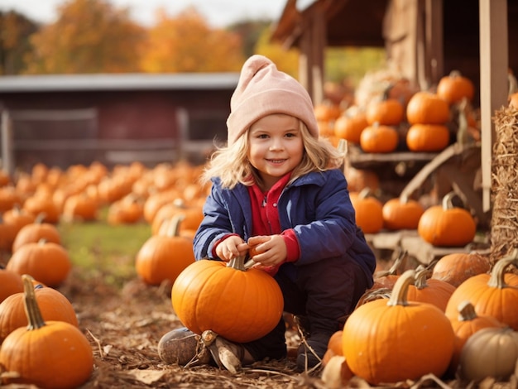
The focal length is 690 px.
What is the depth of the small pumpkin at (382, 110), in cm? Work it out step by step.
Edge pixels: (365, 112), (404, 112)
Real size ≈ 36.5 cm
Apparent size = 404 − 365 = 39 px
Distance = focal length × real size / apparent size = 690 × 36.5 / 39 = 645.8 cm
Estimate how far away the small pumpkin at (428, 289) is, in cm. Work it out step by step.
Edge pixels: (409, 285), (449, 299)
Real size ≈ 18.5 cm
Apparent size = √((449 − 409)² + (299 − 285)²) = 42 px
Distance = focal length × real size / apparent size = 690 × 18.5 / 42 = 303.9 cm
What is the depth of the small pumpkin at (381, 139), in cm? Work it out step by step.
Edge pixels: (359, 137), (398, 137)
Real size ≈ 35.9 cm
Apparent size = 398 − 359 = 39 px
Distance = focal length × real size / apparent size = 690 × 35.9 / 39 = 635.2 cm
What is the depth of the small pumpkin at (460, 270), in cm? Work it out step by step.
Edge pixels: (433, 278), (481, 255)
Real size ≈ 28.2 cm
Apparent size = √((481 − 433)² + (278 − 255)²) = 53 px
Distance = focal length × real size / apparent size = 690 × 28.2 / 53 = 367.1 cm
